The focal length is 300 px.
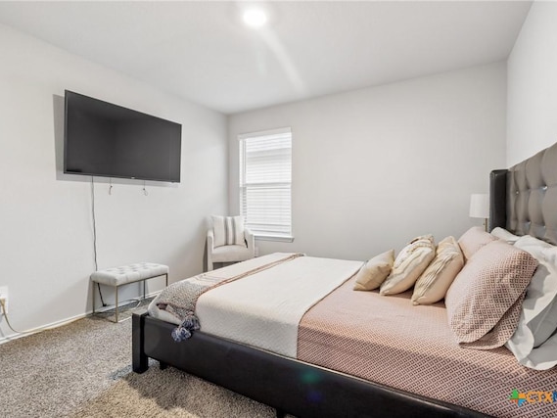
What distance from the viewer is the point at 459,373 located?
108 cm

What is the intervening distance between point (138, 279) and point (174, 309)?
1.31 metres

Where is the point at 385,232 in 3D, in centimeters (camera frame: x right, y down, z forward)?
(130, 29, 361)

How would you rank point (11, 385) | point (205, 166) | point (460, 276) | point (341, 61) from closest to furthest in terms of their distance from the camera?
1. point (460, 276)
2. point (11, 385)
3. point (341, 61)
4. point (205, 166)

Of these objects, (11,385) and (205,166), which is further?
(205,166)

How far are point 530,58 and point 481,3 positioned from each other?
560mm

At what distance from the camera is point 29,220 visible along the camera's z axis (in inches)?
101

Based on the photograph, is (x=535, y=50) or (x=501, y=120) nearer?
(x=535, y=50)

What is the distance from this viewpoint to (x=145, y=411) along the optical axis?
1.57 m

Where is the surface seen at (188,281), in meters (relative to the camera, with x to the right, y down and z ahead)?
(-0.63, 0.51, 2.07)

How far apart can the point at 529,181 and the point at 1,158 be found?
385cm

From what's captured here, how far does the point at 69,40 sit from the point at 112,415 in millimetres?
2964

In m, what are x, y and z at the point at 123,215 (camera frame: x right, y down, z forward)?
(-1.73, 0.08, 3.30)

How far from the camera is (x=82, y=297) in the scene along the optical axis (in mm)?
2944

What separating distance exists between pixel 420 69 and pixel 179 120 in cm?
298

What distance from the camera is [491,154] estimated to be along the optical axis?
3.08 metres

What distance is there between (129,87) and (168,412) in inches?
127

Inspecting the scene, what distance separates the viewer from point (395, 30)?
8.11 feet

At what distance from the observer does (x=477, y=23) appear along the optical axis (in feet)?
7.78

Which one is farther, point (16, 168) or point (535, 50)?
point (16, 168)

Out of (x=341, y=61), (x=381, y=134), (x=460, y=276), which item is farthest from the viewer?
(x=381, y=134)

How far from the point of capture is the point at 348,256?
3.83 meters

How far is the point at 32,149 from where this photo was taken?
8.46ft
